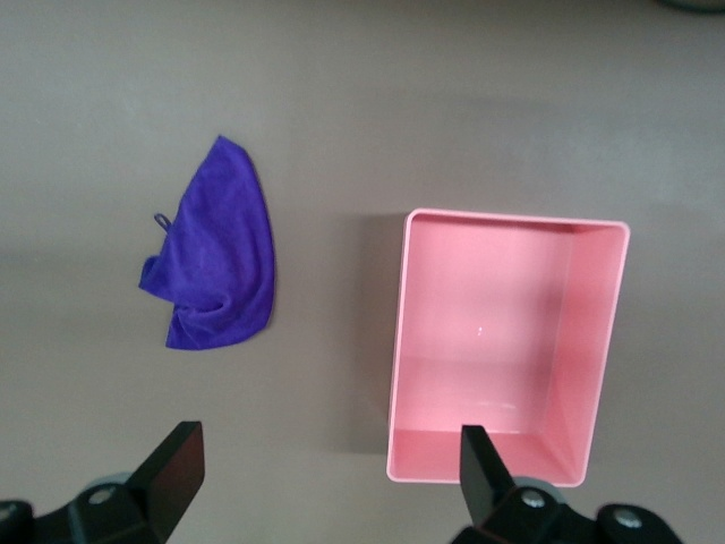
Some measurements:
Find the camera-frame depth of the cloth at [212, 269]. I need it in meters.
0.542 m.
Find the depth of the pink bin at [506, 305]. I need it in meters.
0.577 m.
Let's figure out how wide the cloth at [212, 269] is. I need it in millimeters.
155 mm.
